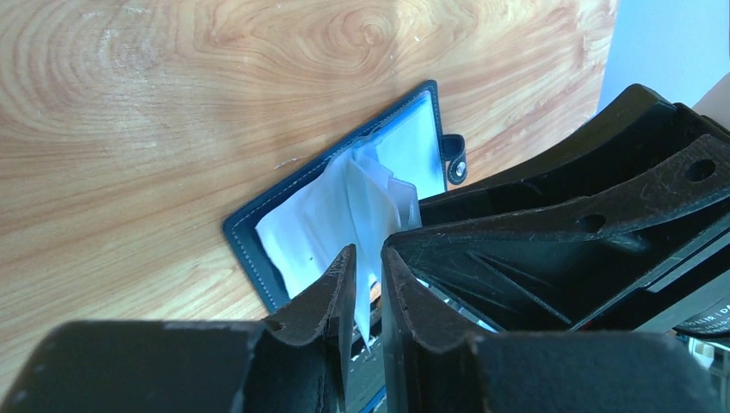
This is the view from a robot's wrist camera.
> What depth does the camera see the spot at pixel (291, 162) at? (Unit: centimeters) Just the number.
17.1
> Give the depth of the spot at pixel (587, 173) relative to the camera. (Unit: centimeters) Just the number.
15.6
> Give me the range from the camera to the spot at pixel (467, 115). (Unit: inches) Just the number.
11.3
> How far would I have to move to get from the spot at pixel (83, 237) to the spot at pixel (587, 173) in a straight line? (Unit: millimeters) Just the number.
188
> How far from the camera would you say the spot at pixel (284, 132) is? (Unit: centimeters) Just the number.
16.4
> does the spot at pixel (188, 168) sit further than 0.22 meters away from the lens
No
